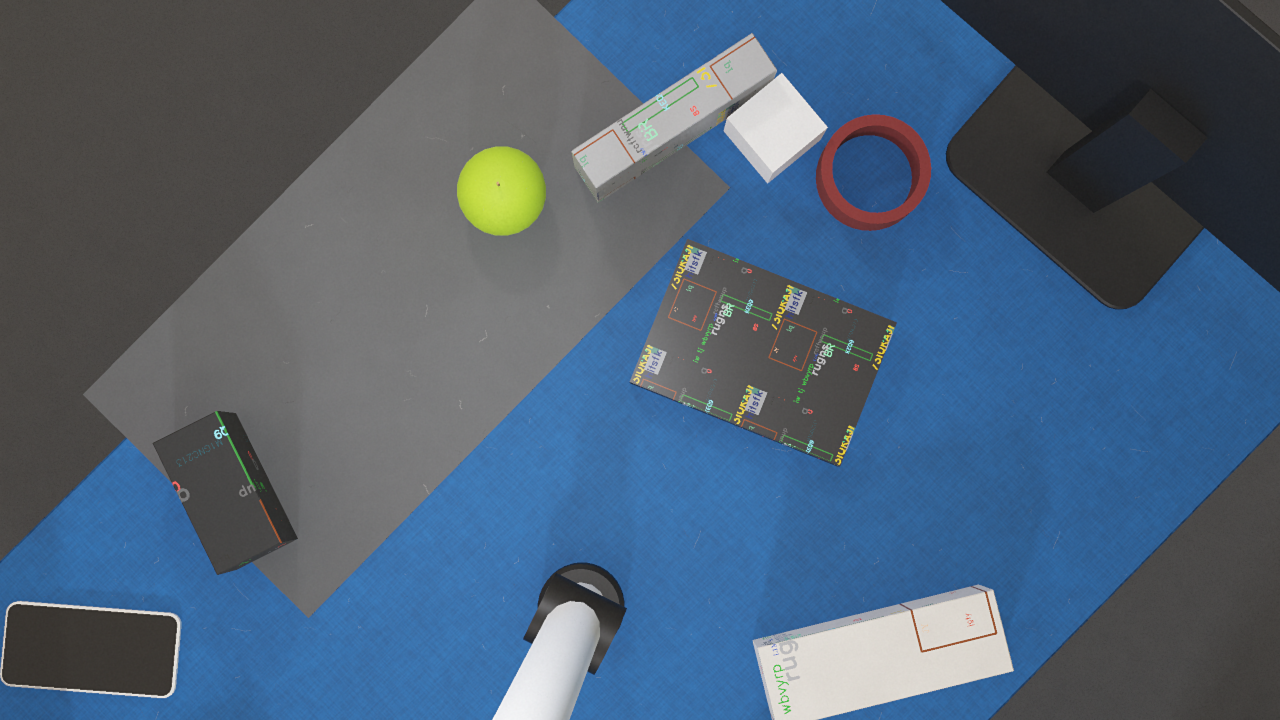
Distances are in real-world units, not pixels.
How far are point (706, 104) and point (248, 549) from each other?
1.756 feet

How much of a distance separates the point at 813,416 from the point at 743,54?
316mm

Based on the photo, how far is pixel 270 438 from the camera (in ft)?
5.266

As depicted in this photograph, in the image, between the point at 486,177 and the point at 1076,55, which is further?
the point at 486,177

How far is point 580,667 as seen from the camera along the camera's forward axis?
1.235m

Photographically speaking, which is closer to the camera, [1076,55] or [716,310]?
[1076,55]

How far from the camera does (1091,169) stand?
151.2 centimetres

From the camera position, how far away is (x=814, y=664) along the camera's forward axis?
1.529 m

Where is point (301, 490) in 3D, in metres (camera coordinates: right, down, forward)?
(-0.298, 0.115, 1.603)

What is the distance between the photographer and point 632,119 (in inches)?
60.33

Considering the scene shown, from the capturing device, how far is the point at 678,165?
162.0 centimetres

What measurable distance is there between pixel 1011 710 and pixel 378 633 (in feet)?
3.820

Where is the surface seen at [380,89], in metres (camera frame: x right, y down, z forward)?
(-0.358, -0.373, 2.516)

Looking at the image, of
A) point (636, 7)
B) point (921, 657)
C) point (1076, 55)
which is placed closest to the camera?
point (1076, 55)

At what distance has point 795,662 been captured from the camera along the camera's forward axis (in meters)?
1.529

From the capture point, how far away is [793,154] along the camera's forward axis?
1.560 meters

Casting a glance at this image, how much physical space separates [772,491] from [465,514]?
0.271 m
